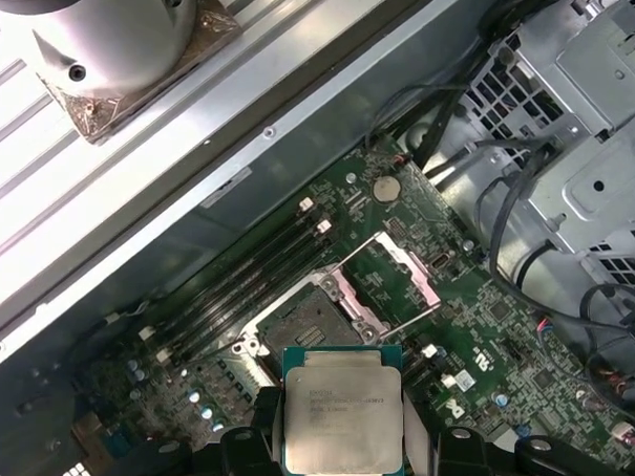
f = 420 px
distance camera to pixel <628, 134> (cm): 23.1
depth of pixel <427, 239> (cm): 31.1
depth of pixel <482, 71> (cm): 28.0
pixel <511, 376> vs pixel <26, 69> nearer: pixel <511, 376>
